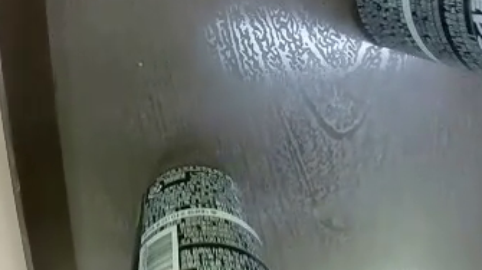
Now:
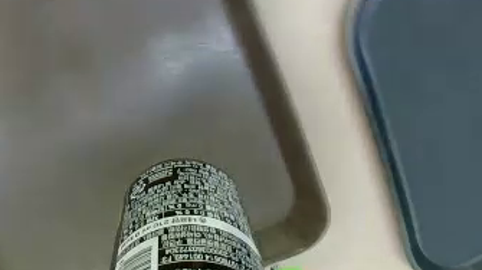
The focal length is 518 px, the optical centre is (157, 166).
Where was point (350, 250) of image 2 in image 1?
out of view
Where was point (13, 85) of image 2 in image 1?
hidden
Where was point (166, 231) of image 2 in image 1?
moved
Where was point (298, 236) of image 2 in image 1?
out of view
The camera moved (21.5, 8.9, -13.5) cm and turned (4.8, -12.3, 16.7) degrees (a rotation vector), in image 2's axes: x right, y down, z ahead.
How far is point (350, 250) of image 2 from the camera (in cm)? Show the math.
Match in image 1: out of view, so can't triangulate
Estimated depth ≈ 38.5 cm
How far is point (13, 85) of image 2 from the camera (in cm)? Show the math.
Match in image 1: hidden, so can't triangulate
Estimated depth ≈ 37.2 cm
